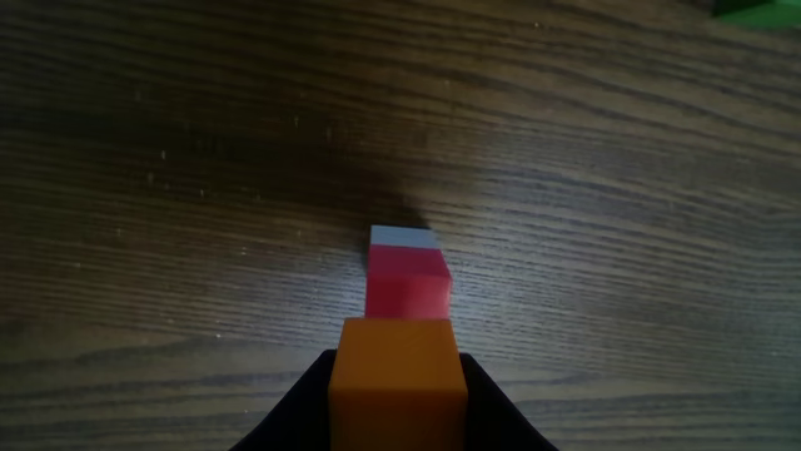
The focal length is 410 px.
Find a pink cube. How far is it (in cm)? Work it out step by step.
Location: (407, 278)
Edges: (366, 271), (450, 275)
Size in pixels = √((450 - 366)² + (275 - 271)²) = 84 px
Real size ≈ 2.5 cm
Distance from the camera = focal length · real size / size in pixels = 410 · 2.5 / 84 = 12.2 cm
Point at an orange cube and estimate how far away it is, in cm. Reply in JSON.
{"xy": [399, 373], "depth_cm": 8.0}
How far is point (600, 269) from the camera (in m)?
0.179
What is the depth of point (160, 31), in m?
0.147
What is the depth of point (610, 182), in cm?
16.9
